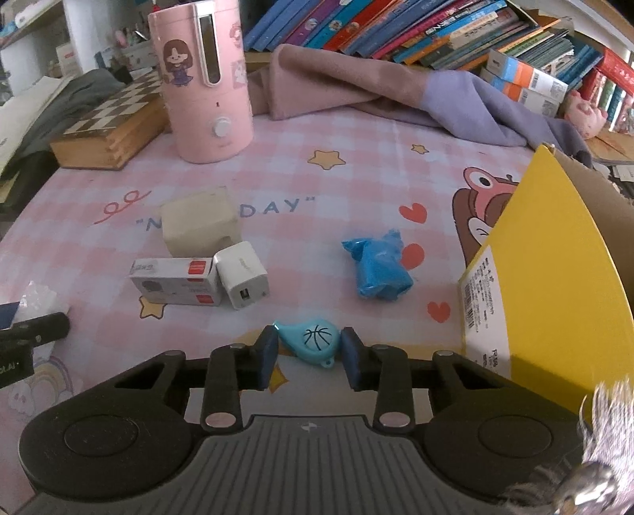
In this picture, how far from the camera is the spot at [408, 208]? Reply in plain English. Roughly 236 mm.
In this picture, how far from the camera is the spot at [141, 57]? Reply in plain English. Roughly 467 mm.
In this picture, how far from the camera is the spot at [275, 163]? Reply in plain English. Roughly 272 mm.
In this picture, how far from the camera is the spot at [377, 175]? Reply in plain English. Roughly 262 mm.
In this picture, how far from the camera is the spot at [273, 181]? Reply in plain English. Roughly 255 mm.
